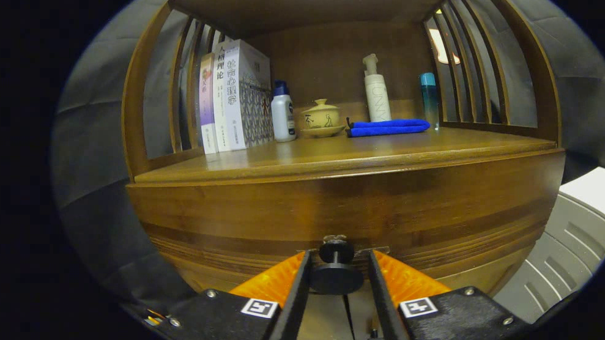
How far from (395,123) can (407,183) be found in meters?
0.220

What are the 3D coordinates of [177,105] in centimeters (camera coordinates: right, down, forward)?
(-23.2, -12.8, 29.1)

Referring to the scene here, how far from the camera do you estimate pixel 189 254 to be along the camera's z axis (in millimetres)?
194

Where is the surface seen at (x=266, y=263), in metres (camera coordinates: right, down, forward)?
(-0.037, 0.098, 0.166)

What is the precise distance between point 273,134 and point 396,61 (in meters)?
0.383

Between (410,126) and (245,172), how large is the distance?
273 millimetres

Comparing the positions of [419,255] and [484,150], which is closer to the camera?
[484,150]

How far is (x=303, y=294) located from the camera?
0.096 metres

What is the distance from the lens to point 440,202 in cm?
12.2

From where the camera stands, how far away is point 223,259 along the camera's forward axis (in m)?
0.180

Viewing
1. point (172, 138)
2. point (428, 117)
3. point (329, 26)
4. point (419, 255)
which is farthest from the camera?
point (329, 26)

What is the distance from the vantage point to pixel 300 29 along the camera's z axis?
1.385 ft

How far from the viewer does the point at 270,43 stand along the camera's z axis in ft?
1.476

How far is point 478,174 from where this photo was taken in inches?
4.32

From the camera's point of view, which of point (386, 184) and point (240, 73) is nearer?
point (386, 184)

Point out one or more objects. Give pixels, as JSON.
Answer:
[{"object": "countertop", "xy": [333, 155]}]

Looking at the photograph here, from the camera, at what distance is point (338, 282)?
115mm

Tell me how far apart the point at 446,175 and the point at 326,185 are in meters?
0.088
